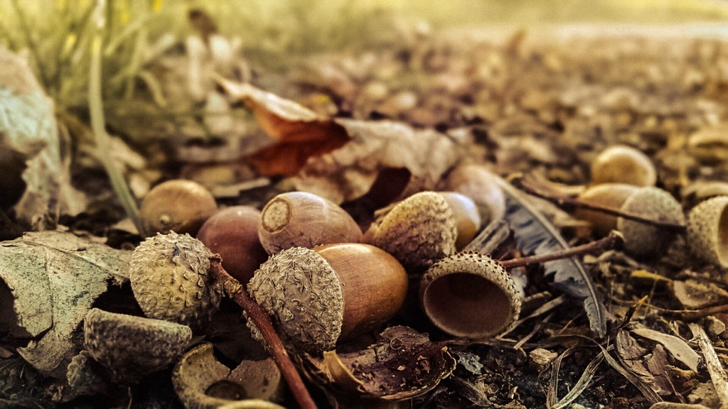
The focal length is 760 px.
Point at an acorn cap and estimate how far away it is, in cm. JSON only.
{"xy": [132, 343], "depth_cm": 12.6}
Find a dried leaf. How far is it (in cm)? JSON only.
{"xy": [551, 242], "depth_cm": 17.3}
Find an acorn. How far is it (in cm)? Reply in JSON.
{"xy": [329, 292], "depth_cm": 13.5}
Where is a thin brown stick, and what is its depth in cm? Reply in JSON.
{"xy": [594, 207], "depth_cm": 17.9}
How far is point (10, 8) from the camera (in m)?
0.192
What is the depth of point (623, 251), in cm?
17.9
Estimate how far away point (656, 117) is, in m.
0.260
